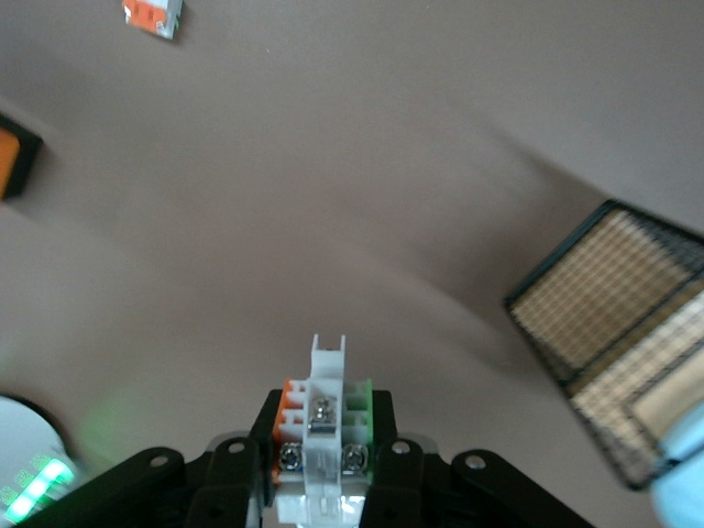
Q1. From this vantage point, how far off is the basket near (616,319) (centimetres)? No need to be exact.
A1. 36 centimetres

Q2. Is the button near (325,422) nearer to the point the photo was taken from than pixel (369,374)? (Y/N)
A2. Y

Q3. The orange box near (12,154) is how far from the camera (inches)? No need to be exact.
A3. 16 inches

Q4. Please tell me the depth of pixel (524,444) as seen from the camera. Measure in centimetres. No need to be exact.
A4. 56 centimetres

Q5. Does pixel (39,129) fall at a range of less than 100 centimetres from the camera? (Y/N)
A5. Y

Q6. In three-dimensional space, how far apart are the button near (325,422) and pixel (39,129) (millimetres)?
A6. 467 millimetres

